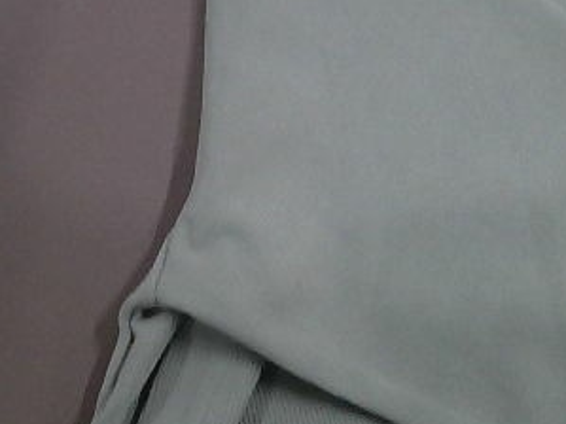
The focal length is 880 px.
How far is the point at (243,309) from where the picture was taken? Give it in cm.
33.0 cm.

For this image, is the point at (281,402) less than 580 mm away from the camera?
Yes.

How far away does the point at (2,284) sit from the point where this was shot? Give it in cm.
31.8 cm.

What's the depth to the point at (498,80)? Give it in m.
0.357 m.

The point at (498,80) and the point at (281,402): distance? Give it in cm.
15.0 cm.

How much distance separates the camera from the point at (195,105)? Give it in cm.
33.6 cm.

